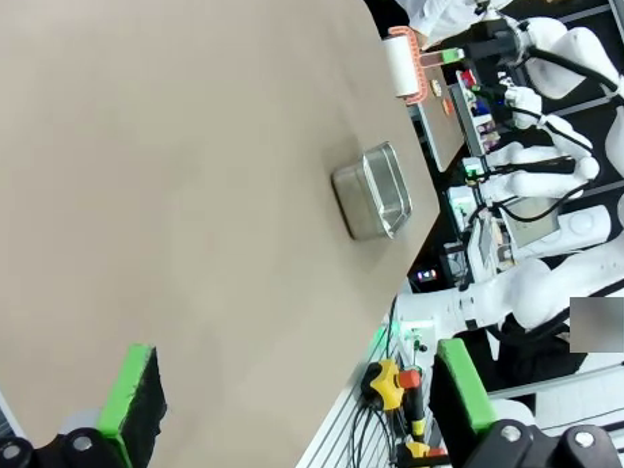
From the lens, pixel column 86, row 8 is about 13.4 in away.
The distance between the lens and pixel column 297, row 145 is 24.4 in.
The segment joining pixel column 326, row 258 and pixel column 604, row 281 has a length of 28.3 in.
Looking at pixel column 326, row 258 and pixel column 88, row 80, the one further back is pixel column 326, row 258.
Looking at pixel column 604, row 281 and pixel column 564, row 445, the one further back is pixel column 604, row 281.
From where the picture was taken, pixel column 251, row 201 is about 19.5 in away.
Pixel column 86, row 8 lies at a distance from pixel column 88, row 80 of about 2.7 in.
